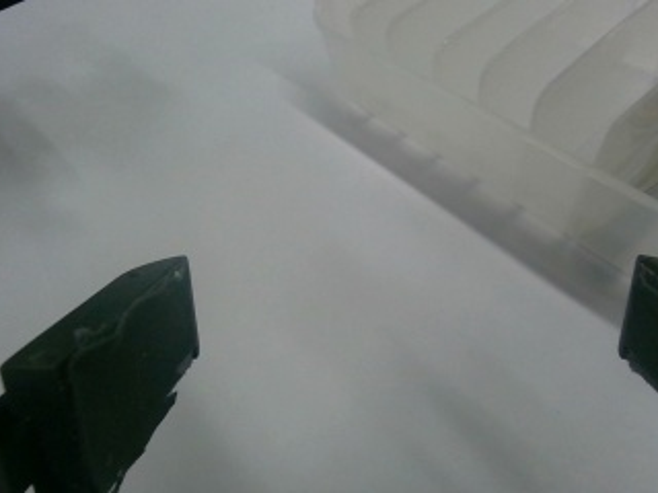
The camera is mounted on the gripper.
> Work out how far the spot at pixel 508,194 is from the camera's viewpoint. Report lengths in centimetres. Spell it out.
Twenty centimetres
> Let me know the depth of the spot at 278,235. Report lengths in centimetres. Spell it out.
Twenty-two centimetres
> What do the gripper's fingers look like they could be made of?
They look like dark plastic or rubber.
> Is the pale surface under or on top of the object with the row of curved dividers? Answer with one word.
Under
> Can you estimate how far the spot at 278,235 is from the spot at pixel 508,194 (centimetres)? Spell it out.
Eleven centimetres
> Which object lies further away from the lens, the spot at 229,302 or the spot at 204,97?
The spot at 204,97
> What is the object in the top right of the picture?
A translucent tray with dividers
